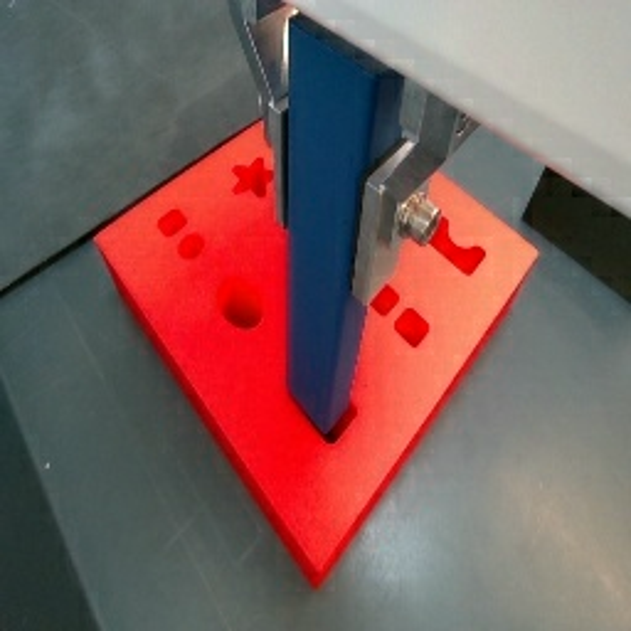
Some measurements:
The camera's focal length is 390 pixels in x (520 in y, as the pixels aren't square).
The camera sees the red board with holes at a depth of 0.27 metres.
